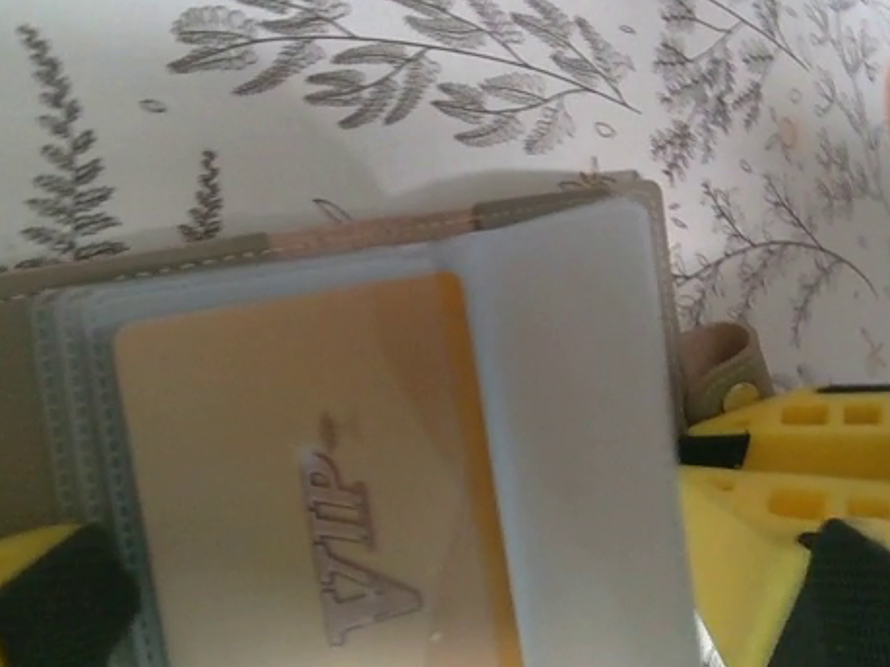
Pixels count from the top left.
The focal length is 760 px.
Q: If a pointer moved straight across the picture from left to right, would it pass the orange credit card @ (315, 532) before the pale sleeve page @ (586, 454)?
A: yes
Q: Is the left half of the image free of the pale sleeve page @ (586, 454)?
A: yes
